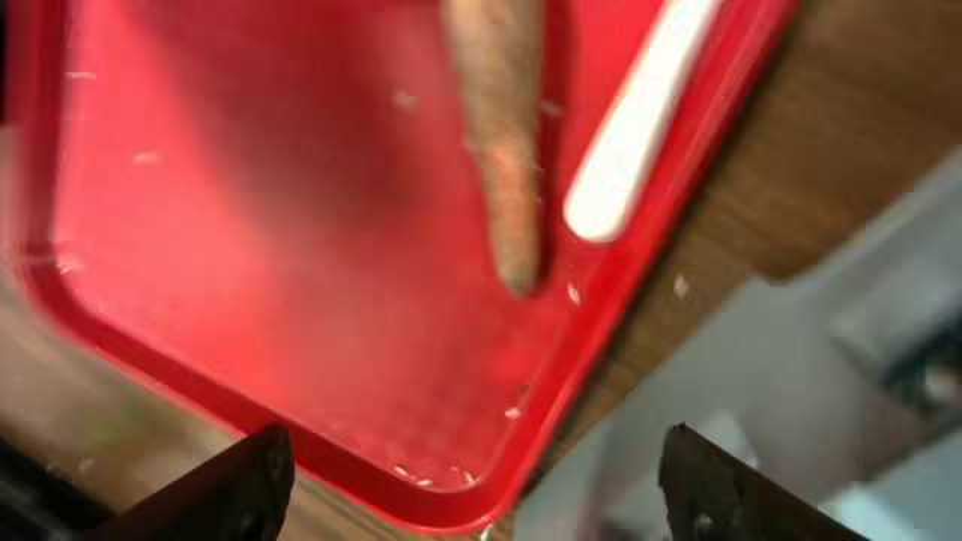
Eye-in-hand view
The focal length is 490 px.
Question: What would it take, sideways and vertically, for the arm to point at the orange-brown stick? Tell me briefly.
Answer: 1.0 cm to the right and 4.1 cm up to line up with the orange-brown stick.

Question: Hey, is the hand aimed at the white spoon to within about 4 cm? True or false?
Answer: False

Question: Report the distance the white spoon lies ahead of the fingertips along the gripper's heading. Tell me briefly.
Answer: 10.4 cm in the pointing direction.

